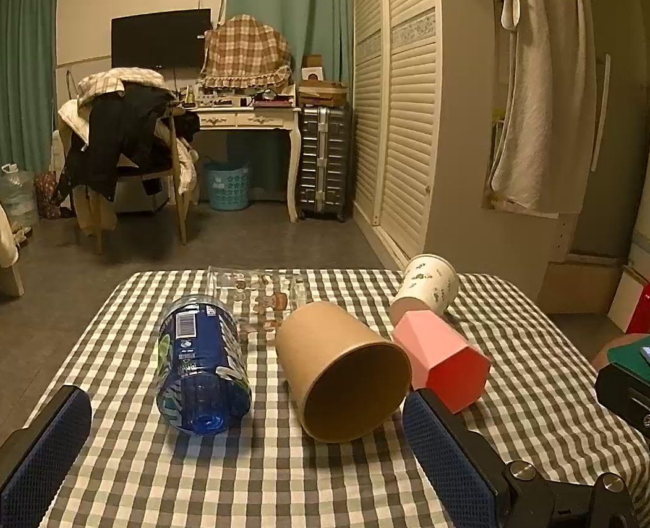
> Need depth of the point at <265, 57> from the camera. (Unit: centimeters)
~217.8 centimeters
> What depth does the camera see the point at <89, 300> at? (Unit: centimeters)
~129.6 centimeters
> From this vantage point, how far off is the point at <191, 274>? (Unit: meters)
~0.487 meters
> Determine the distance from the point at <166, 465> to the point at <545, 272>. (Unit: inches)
~62.4 inches
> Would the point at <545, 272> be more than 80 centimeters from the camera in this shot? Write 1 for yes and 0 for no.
1
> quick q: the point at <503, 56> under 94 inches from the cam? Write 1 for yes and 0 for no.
1
